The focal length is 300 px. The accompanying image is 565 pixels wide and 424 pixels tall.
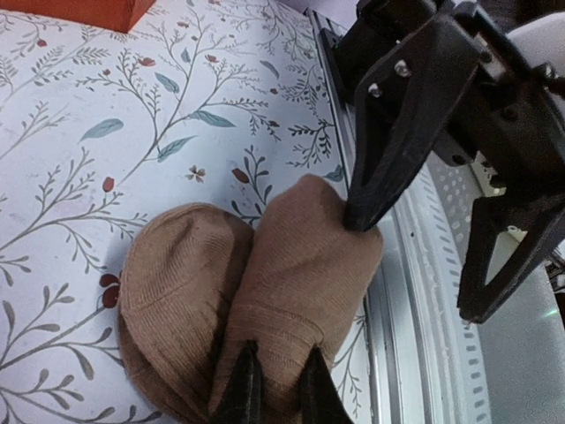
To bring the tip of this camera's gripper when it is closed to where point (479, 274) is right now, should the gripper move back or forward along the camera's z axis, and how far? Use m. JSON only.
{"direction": "forward", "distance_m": 0.027}

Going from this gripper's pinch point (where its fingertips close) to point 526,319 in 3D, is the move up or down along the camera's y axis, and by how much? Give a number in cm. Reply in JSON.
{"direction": "down", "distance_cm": 8.4}

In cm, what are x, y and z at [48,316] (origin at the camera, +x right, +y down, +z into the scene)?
(-8.2, 3.8, 8.0)

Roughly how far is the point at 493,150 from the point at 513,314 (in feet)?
0.796

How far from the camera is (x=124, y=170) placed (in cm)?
12.7

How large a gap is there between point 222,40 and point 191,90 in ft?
0.315

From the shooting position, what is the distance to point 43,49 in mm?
135

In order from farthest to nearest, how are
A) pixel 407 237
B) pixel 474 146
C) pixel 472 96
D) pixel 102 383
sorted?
1. pixel 407 237
2. pixel 474 146
3. pixel 472 96
4. pixel 102 383

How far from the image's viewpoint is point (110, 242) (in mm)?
107

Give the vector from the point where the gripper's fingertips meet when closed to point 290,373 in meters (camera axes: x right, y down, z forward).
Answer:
(0.002, -0.007, -0.020)

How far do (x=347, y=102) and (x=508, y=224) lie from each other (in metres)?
0.206

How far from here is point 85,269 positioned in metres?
0.096

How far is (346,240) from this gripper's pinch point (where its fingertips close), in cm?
4.7

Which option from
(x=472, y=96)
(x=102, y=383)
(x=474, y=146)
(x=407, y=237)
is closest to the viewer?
(x=102, y=383)

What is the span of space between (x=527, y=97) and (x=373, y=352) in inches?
5.51

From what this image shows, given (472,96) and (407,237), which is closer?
(472,96)

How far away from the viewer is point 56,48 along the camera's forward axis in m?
0.141

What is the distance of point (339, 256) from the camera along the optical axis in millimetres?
99

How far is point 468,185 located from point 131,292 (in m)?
0.417

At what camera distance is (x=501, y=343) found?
8.12 inches

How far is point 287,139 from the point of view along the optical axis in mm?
201

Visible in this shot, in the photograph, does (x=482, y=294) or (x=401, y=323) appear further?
(x=401, y=323)

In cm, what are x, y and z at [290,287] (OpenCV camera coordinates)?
(0.3, 2.5, 9.2)

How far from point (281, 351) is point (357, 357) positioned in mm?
76

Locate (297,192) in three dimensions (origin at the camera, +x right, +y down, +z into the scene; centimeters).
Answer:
(0.6, -0.6, 11.1)

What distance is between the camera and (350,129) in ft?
0.841

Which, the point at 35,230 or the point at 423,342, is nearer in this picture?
the point at 35,230
